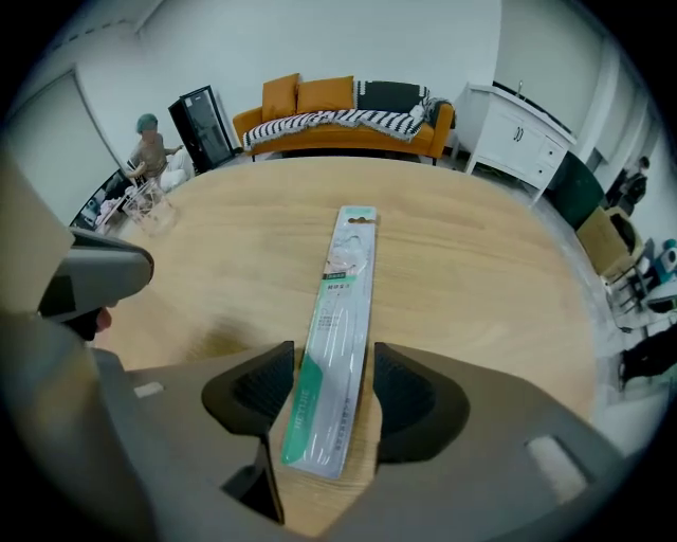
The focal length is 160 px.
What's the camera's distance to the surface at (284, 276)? 149 mm.
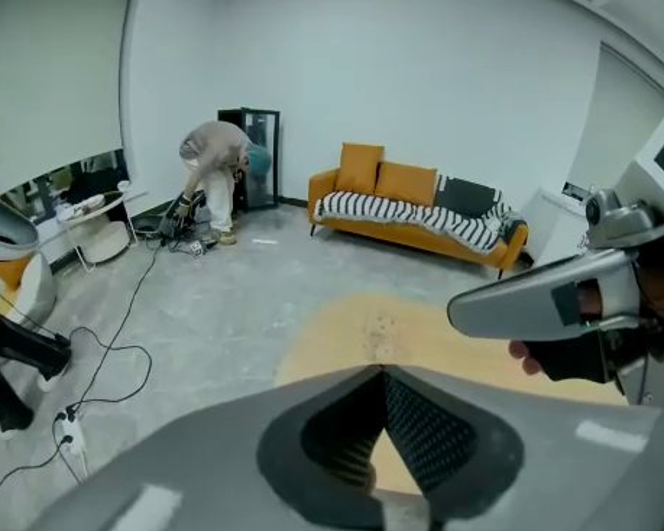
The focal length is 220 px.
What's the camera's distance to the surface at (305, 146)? 2149 mm.
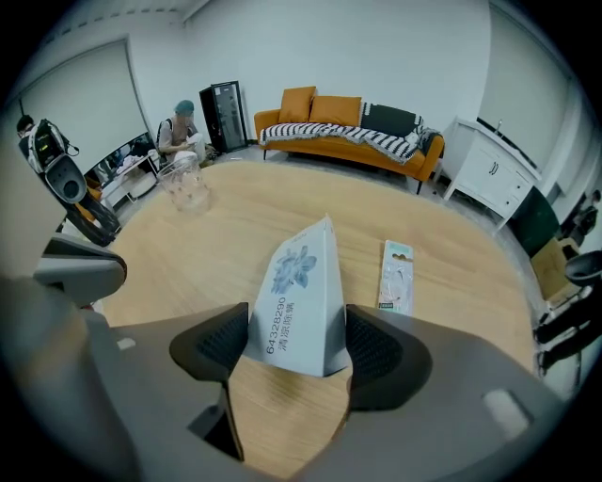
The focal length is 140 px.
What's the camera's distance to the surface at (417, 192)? 1063 mm.
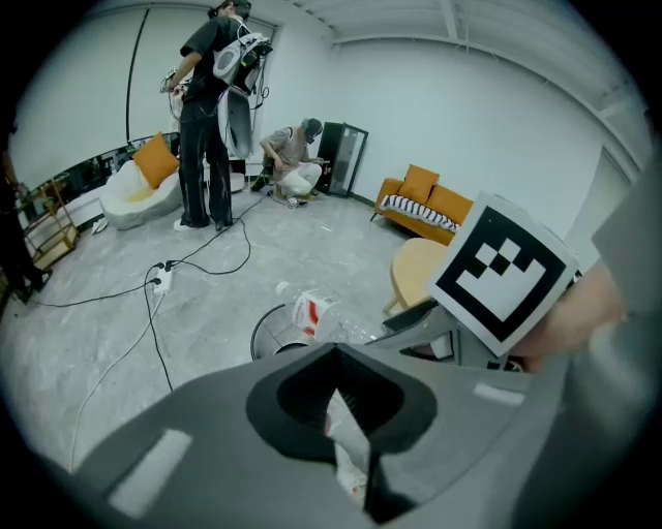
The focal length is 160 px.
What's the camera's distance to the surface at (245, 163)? 1901 mm.
